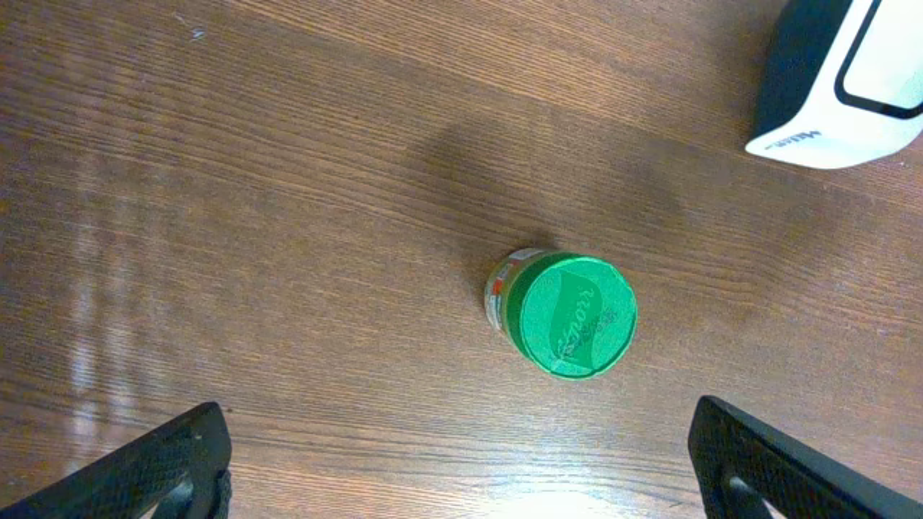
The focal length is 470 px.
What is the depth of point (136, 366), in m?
0.285
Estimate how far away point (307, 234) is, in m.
0.298
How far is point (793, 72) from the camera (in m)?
0.305
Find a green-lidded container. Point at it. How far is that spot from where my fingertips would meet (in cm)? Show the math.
Where the fingertips would meet: pixel (457, 425), depth: about 9.5 cm
Green-lidded container: pixel (558, 296), depth: about 24.1 cm
Forward = object depth - fingertip depth = 24.1 - 9.5 = 14.6 cm
Right of the fingertips: about 5.0 cm
Down from the fingertips: about -1.5 cm
Distance = sqrt(forward^2 + right^2 + down^2) = sqrt(14.6^2 + 5.0^2 + (-1.5)^2) = 15.5 cm
